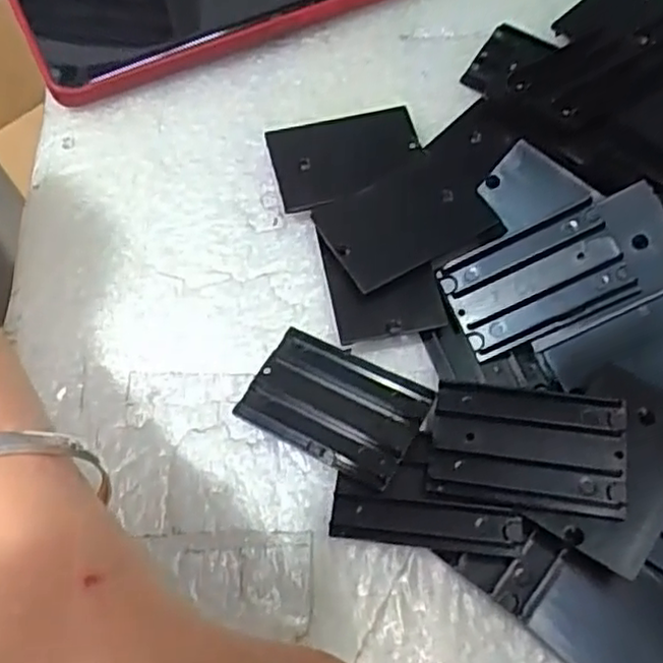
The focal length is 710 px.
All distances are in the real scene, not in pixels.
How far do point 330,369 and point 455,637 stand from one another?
8.7cm

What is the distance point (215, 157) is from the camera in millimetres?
268

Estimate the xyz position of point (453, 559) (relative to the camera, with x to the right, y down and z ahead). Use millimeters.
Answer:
(36, 67, 208)

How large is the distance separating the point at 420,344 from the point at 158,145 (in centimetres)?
12.5

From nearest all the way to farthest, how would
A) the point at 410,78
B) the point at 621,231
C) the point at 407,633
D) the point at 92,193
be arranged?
the point at 407,633 < the point at 621,231 < the point at 92,193 < the point at 410,78

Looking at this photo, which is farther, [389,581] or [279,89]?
[279,89]

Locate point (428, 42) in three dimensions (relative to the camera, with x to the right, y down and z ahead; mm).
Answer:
(40, -119, 292)

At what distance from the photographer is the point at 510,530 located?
201 millimetres

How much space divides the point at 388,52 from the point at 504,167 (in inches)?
3.11

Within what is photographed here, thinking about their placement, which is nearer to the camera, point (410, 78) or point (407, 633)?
point (407, 633)

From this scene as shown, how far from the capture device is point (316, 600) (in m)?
0.207

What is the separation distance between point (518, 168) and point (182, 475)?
15.4 centimetres

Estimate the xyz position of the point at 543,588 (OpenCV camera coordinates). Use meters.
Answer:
(0.060, 0.073, 0.200)

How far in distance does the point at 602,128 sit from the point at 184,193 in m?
0.153

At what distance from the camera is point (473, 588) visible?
8.15 inches

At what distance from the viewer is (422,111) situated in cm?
27.7

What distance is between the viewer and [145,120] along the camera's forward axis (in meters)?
0.273

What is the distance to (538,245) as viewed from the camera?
0.755ft

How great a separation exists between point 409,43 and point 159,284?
14.5cm

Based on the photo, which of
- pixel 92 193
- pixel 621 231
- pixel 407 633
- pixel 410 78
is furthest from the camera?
pixel 410 78

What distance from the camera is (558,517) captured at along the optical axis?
0.198m

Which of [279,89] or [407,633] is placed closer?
[407,633]

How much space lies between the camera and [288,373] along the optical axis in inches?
9.05
